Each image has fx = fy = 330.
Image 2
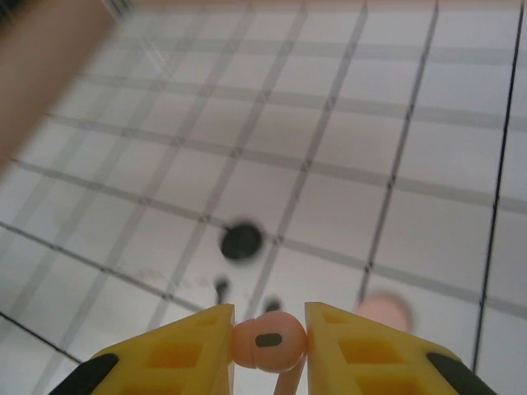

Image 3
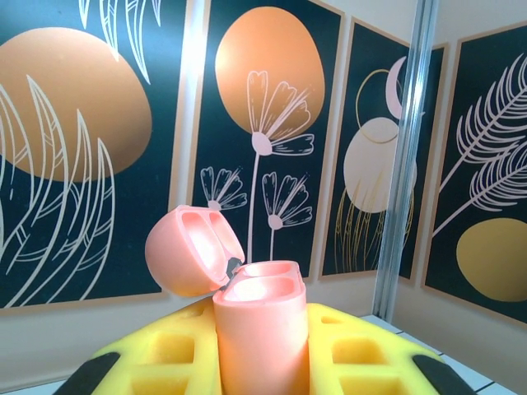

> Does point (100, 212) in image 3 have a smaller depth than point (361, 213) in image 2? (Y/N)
N
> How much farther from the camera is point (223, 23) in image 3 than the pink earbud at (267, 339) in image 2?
51.1 centimetres
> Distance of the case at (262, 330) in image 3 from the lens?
6.4 centimetres
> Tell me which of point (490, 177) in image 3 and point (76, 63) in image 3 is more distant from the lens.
point (490, 177) in image 3
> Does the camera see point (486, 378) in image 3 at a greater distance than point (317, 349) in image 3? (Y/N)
Y
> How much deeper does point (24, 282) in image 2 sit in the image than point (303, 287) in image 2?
10.2 centimetres
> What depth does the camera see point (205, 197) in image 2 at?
41.7 centimetres
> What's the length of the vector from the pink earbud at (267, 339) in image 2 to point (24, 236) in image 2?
52.7 centimetres
